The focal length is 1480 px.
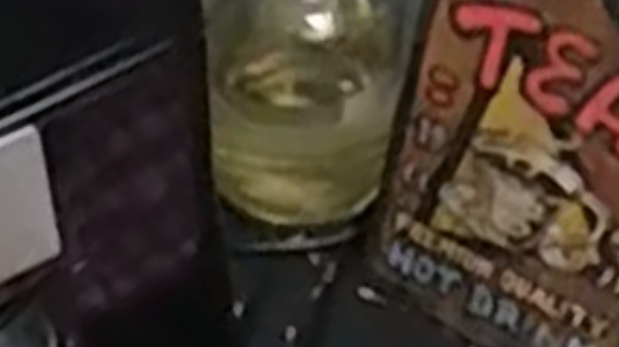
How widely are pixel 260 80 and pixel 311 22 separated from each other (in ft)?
0.314

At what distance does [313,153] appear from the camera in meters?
0.763

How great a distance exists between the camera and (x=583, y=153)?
2.180 ft

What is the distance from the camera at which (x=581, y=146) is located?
663 mm

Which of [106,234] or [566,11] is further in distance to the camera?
[106,234]

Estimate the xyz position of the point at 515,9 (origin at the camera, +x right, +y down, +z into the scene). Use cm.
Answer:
(8.8, -7.1, 65.4)

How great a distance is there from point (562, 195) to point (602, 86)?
0.203ft

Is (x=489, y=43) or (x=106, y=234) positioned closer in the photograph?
(x=489, y=43)

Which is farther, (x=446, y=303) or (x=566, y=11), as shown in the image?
(x=446, y=303)

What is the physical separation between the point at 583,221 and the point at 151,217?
230 mm

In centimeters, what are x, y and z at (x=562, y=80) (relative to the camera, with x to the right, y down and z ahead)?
(10.8, -4.0, 65.5)

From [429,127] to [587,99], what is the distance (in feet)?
0.282

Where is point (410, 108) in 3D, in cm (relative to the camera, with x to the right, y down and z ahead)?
(4.7, -3.1, 71.1)

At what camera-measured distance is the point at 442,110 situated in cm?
70.2

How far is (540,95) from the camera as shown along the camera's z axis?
2.179 ft

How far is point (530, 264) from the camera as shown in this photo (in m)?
0.709

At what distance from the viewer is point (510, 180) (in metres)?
0.699

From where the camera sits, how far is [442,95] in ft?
2.293

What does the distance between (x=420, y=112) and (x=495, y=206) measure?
56mm

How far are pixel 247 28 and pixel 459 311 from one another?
0.185 metres

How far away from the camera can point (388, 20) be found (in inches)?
29.15
